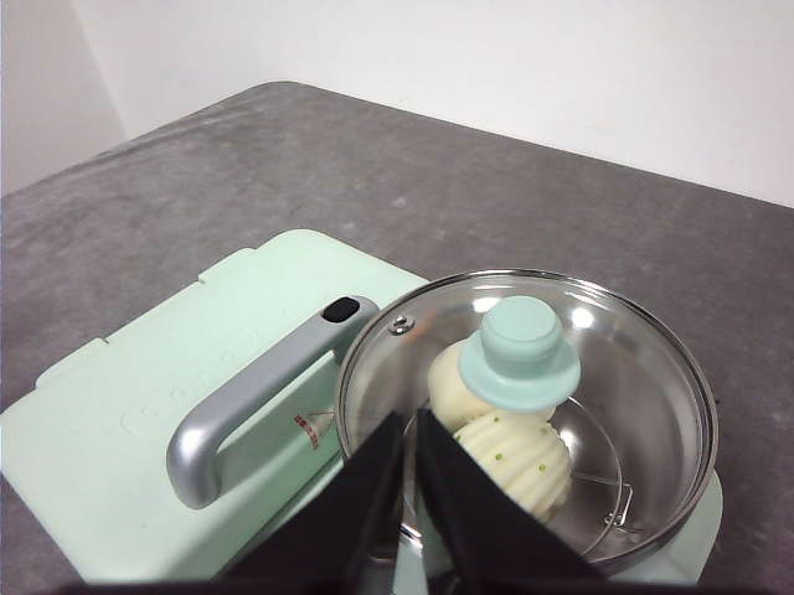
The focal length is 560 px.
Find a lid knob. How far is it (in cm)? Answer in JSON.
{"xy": [519, 365], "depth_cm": 21.5}
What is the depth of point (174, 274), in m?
0.556
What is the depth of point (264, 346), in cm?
35.1
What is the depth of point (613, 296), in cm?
27.6
